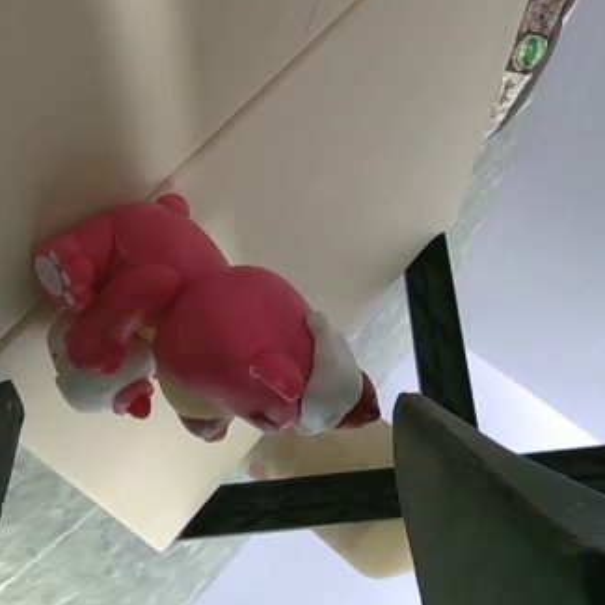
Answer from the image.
gripper axis vs the glossy red-pink bear located at (x=200, y=330): inside 0.01 m? (yes/no)
no

From where this photo was taken, how far away is the glossy red-pink bear located at (x=200, y=330)? Roughly is fine. Reply in plain English.
As far as I can tell, the glossy red-pink bear located at (x=200, y=330) is 0.14 m from the camera.

